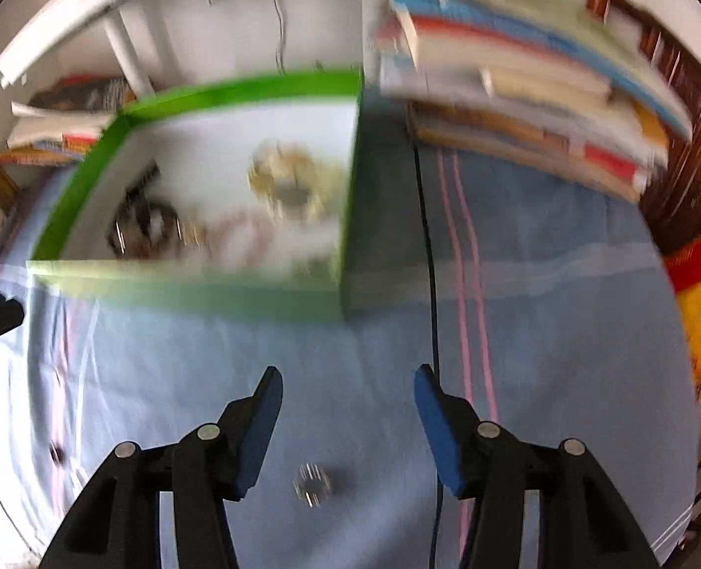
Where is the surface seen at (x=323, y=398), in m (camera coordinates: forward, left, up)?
(0.180, 0.017, -0.071)

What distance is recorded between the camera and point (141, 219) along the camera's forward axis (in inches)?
9.06

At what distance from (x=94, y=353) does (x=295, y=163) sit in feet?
0.766

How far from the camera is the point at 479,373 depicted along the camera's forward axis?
0.182 m

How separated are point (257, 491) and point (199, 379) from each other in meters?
0.086

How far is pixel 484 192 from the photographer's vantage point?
9.23 inches

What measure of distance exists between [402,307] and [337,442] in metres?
0.099

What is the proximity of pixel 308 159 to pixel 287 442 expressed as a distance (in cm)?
18.1

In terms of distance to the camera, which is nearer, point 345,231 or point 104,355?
point 345,231

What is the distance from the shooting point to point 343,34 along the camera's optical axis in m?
0.333

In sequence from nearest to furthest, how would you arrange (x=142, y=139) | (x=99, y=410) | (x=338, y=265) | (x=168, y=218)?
1. (x=338, y=265)
2. (x=99, y=410)
3. (x=168, y=218)
4. (x=142, y=139)

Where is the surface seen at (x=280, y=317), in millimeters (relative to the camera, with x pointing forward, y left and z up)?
(182, 43, -20)

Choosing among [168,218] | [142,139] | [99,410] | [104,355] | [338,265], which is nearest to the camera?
[338,265]

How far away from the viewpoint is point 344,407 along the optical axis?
0.178m

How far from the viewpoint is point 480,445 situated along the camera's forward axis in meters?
0.067

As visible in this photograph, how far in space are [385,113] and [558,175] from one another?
0.192 meters

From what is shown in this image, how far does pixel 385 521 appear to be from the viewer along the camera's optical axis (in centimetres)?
14.4

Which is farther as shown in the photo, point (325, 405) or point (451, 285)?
point (451, 285)

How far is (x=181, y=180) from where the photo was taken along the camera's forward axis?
263 millimetres

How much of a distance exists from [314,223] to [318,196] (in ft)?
0.114

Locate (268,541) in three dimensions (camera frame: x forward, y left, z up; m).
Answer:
(0.138, 0.052, -0.163)

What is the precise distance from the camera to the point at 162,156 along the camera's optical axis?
281 millimetres

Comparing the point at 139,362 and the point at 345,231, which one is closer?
the point at 345,231
